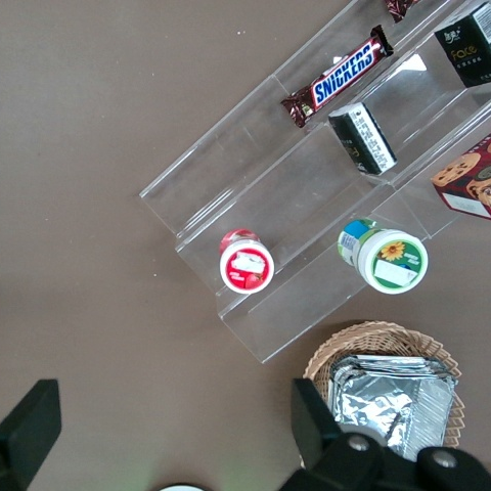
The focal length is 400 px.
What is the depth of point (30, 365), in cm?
61.8
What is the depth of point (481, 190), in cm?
32.8
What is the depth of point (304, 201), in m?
0.552
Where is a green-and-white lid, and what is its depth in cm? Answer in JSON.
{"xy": [392, 261], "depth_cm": 33.6}
